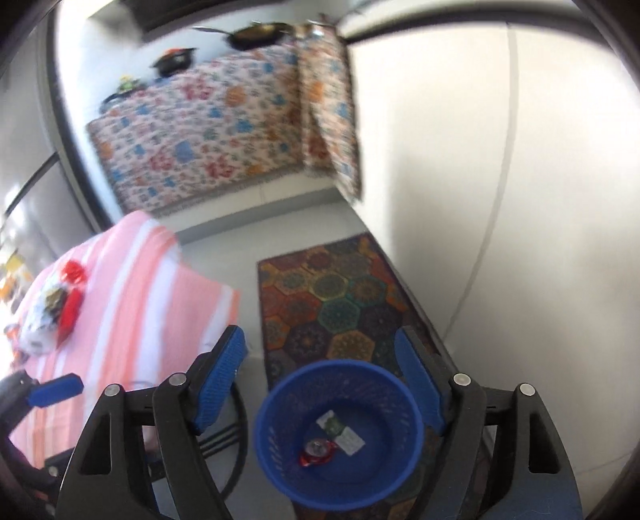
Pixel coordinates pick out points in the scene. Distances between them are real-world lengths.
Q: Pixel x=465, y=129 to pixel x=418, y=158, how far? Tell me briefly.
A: 15.4cm or so.
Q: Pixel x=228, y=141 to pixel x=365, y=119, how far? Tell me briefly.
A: 55.3cm or so.
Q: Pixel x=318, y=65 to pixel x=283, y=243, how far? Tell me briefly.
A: 71.7cm or so.
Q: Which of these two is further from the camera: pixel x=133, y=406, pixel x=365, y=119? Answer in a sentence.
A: I think pixel x=365, y=119.
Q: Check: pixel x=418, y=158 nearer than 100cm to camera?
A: yes
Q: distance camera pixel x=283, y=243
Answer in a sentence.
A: That's 103.2cm.
